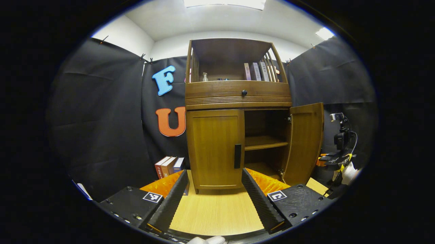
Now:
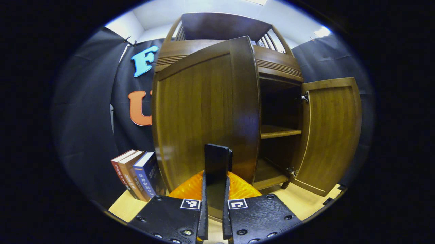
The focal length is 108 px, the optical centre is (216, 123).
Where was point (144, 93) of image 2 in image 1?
[169, 110]
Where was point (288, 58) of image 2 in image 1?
[280, 86]
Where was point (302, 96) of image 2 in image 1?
[288, 118]
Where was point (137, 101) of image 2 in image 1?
[164, 117]
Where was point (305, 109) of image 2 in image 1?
[289, 127]
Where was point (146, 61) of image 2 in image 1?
[167, 81]
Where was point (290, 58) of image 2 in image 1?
[282, 86]
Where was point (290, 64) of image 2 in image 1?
[281, 92]
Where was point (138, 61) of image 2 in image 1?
[159, 80]
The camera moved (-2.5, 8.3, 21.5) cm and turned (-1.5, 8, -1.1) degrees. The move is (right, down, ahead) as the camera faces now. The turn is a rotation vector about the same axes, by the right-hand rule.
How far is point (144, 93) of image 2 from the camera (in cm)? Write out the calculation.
Match in image 1: (169, 110)
Lens distortion: too large to triangulate
Depth by eye ≈ 64.1 cm
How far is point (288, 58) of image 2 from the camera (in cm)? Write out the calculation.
Match in image 1: (280, 86)
Lens distortion: too large to triangulate
Depth by eye ≈ 29.2 cm
